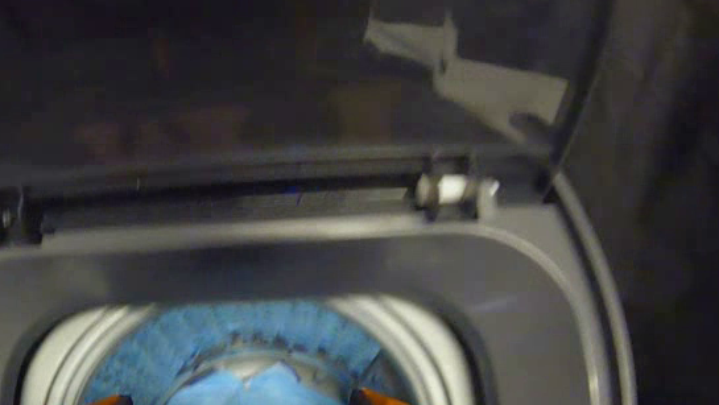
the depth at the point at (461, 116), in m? I'd estimate 0.218 metres.
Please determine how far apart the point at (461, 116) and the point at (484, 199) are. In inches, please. That's roughly 2.0 inches.
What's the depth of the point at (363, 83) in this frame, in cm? Maybe 19.3 centimetres.
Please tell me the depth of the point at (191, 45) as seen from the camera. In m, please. About 0.159 metres from the camera.
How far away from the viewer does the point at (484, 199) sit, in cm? It's about 21.7 centimetres away.
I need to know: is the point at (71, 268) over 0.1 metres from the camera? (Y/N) Y.
